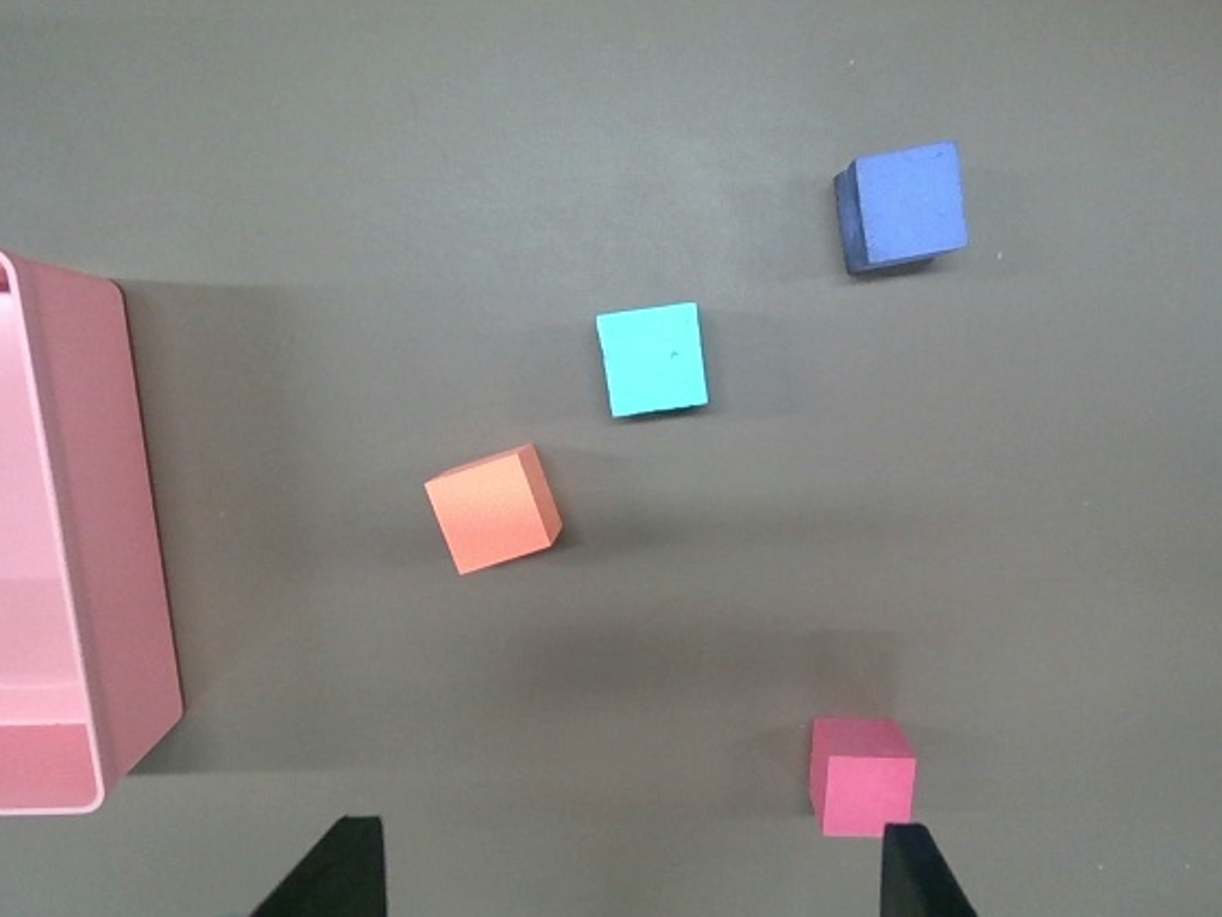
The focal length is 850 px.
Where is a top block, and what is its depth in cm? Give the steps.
Location: (898, 197)
Opposite edges: (892, 153), (911, 263)
Apparent size = √((911 - 892)² + (263 - 153)²) = 112 px
Physical size ≈ 6.1 cm
Depth = focal length × physical size / apparent size = 850 × 6.1 / 112 = 46.3 cm
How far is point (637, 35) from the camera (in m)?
0.510
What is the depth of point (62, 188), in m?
0.520
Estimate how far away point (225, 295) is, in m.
0.536
